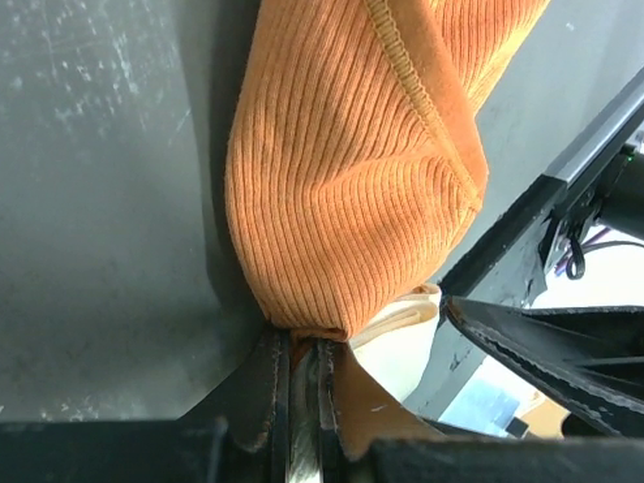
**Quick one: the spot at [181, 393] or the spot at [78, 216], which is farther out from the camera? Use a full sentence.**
Comparing the spot at [78, 216] with the spot at [181, 393], the object at greater depth is the spot at [181, 393].

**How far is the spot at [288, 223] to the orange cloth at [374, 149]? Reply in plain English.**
Straight-line distance, the spot at [288, 223] to the orange cloth at [374, 149]: 2.4 cm.

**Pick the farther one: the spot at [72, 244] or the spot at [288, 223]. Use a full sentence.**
Of the pair the spot at [72, 244] and the spot at [288, 223], the one farther out is the spot at [288, 223].

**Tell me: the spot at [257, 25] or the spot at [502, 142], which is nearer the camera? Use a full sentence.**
Out of the spot at [257, 25] and the spot at [502, 142], closest to the camera is the spot at [257, 25].

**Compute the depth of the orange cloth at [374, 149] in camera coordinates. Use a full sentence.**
The camera sees the orange cloth at [374, 149] at a depth of 10.6 cm.

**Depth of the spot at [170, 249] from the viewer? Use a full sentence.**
The distance between the lens and the spot at [170, 249] is 10.6 cm.

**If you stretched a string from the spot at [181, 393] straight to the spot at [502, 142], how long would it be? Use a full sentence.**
A string stretched from the spot at [181, 393] to the spot at [502, 142] would measure 17.6 cm.

